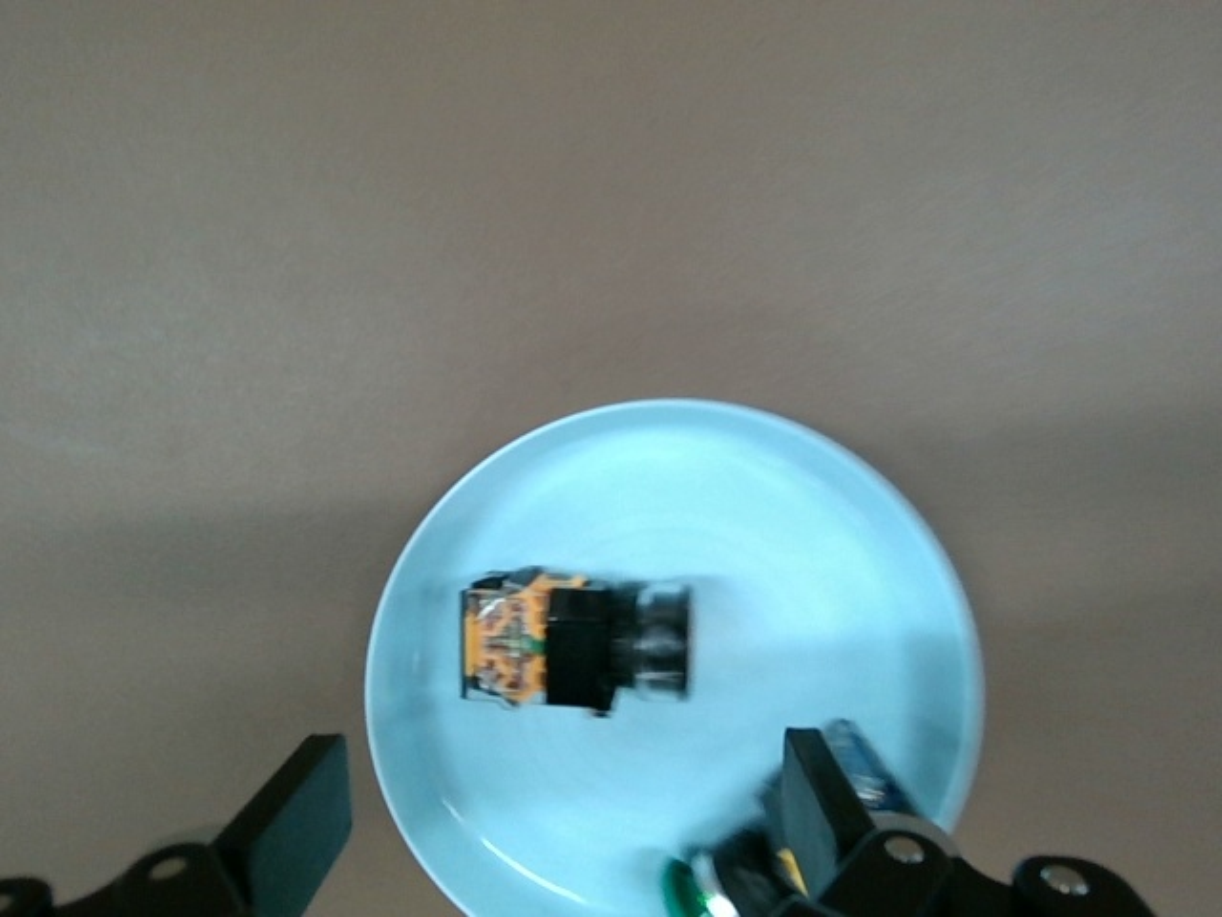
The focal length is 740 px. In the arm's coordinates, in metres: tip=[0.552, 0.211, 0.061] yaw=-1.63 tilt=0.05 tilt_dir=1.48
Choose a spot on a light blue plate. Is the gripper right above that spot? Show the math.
Light blue plate: at (537, 810)
Where the gripper would land: (587, 676)
Gap right in the picture ≈ -0.021 m
Gap up in the picture ≈ -0.055 m
Picture right, in the arm's axes = (cos(yaw), sin(yaw)) = (cos(-1.63), sin(-1.63)) = (-0.059, -0.998)
Picture up, in the arm's axes = (-sin(yaw), cos(yaw)) = (0.998, -0.059)
Move = gap right × picture right + gap up × picture up = -0.021 × (-0.059, -0.998) + (-0.055) × (0.998, -0.059) = (-0.054, 0.024) m
Goal = tip + move = (0.552, 0.211) + (-0.054, 0.024) = (0.498, 0.235) m
Distance to move = √((-0.054)² + 0.024²) = 0.059 m
Lined up (within 0.02 m)? 0.059 ≥ 0.02, so no
